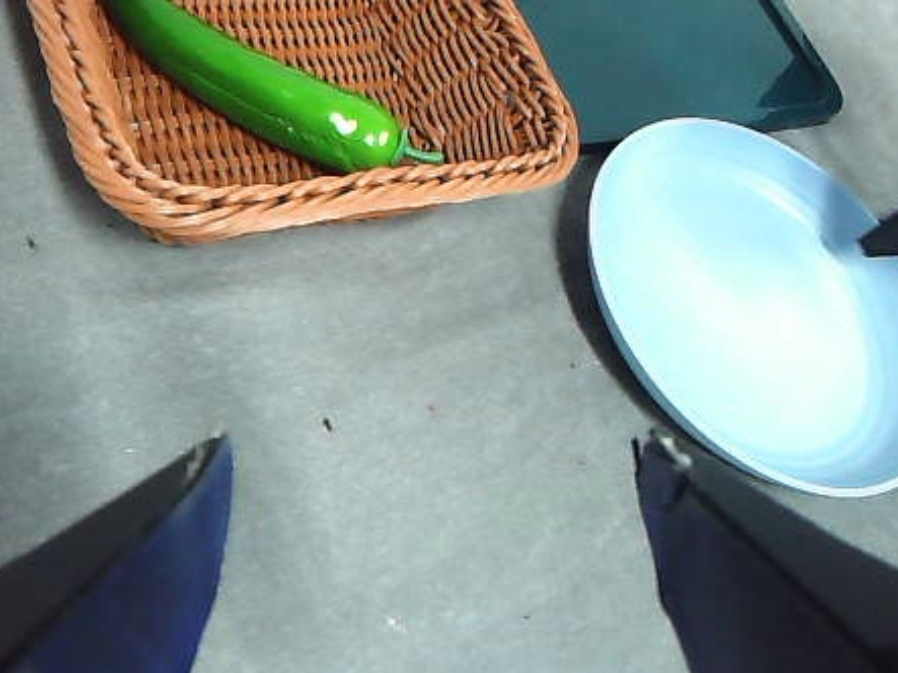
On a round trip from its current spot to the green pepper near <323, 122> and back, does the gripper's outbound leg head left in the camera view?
yes
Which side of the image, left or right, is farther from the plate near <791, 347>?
left
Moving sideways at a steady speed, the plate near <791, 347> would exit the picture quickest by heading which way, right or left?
right
